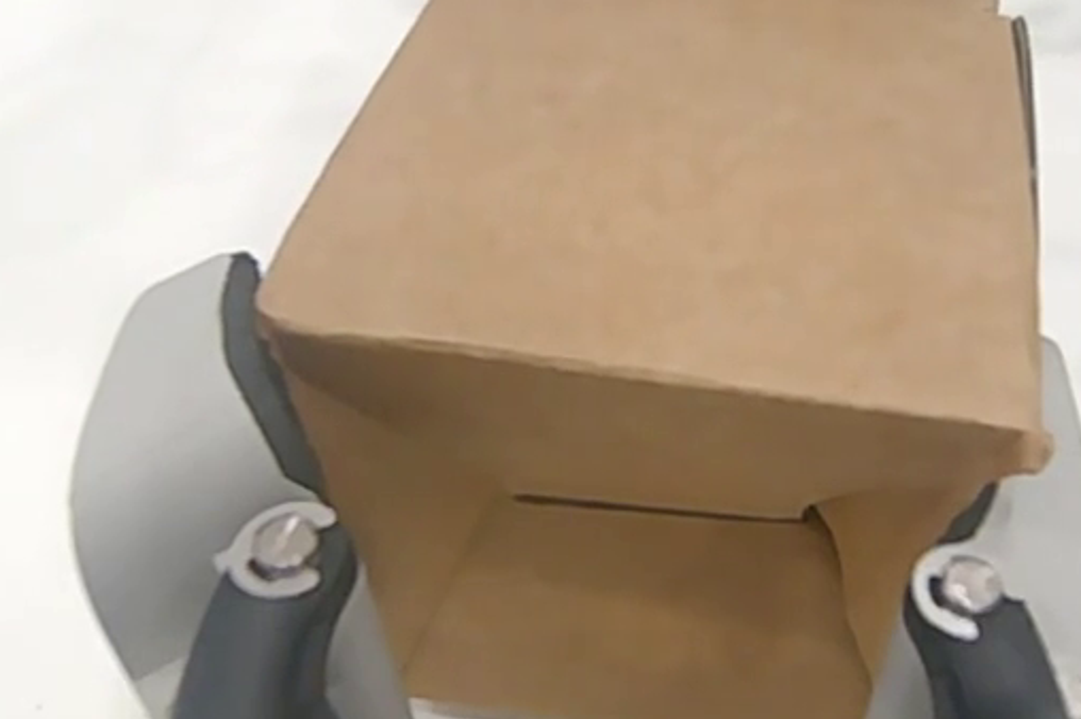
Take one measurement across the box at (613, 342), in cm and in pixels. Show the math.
Actual size ≈ 7.3 cm
Edge pixels: (263, 315), (1040, 375)
Size in the image = √((1040 - 263)² + (375 - 315)²) = 779 px
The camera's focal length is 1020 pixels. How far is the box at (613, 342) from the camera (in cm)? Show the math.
Depth = focal length × actual size / size in the image = 1020 × 7.3 / 779 = 9.6 cm
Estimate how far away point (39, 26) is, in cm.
26.1
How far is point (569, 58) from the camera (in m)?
0.135
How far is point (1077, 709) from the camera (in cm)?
8.3
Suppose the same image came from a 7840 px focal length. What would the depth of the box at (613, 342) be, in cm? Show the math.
Depth = focal length × actual size / size in the image = 7840 × 7.3 / 779 = 73.5 cm
